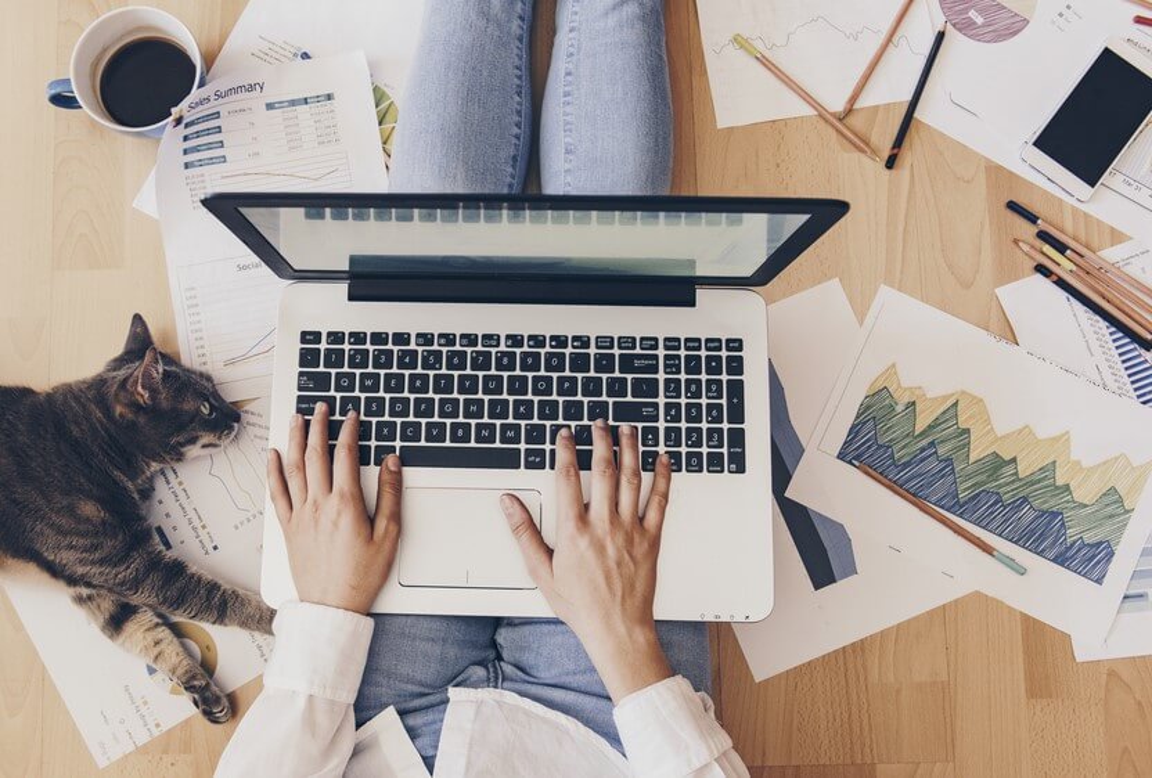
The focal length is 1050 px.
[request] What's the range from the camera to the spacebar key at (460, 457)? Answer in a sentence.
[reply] Relative to the camera, the spacebar key at (460, 457) sits at a depth of 78.2 cm.
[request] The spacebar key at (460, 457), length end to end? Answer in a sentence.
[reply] The longest visible dimension of the spacebar key at (460, 457) is 8.9 cm.
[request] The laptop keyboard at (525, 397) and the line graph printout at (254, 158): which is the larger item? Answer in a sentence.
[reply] The larger object between the laptop keyboard at (525, 397) and the line graph printout at (254, 158) turns out to be the laptop keyboard.
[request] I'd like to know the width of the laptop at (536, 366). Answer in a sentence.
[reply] The laptop at (536, 366) is approximately 36.8 cm in width.
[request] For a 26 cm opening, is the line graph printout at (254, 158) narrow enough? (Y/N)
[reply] Y
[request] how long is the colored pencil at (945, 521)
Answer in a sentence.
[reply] The span of the colored pencil at (945, 521) along its longest direction is 17.4 cm.
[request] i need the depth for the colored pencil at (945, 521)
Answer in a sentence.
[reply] The picture puts the colored pencil at (945, 521) at a depth of 89.4 cm.
